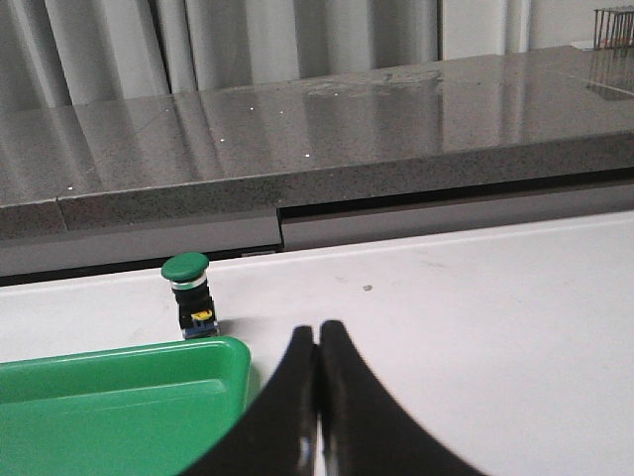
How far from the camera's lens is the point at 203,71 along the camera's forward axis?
1093mm

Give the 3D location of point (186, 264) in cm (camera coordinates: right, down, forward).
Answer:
(-10.4, 3.1, 39.9)

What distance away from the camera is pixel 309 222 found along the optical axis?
55.5 centimetres

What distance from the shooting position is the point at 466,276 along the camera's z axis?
0.47 meters

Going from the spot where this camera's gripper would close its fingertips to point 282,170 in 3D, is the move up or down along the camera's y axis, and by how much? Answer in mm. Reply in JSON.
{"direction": "up", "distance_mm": 92}

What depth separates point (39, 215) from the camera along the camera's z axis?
1.713 feet

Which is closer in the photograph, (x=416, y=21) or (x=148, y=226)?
(x=148, y=226)

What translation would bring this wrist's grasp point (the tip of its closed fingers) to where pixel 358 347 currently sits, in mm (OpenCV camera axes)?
(33, 67, 283)

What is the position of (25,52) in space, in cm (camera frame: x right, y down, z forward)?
(-63.4, -38.3, 108.1)

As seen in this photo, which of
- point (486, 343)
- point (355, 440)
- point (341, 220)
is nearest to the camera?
point (355, 440)

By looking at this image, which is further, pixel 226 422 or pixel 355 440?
pixel 226 422

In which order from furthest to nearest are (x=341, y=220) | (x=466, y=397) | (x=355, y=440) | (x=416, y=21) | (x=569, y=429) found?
(x=416, y=21) → (x=341, y=220) → (x=466, y=397) → (x=569, y=429) → (x=355, y=440)

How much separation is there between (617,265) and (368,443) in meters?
0.48

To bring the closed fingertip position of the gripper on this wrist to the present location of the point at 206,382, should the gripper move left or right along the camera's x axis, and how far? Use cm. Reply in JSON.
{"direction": "left", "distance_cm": 8.7}

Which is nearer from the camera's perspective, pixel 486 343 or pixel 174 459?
pixel 174 459

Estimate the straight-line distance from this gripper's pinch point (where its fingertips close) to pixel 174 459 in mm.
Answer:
254

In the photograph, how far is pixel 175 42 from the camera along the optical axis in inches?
41.84

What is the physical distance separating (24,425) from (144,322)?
0.13 meters

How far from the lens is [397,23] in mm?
1089

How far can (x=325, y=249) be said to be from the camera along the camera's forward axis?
554mm

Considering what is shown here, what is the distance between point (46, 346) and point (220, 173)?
0.24m

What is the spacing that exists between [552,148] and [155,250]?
0.45m

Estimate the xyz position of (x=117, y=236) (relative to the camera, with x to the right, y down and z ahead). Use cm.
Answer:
(-22.0, 1.1, 55.0)

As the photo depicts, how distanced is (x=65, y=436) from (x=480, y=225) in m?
0.45

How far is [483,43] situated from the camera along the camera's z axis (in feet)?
3.49

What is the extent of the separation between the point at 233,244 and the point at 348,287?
6.19 inches

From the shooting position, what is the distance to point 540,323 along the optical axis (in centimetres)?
39.9
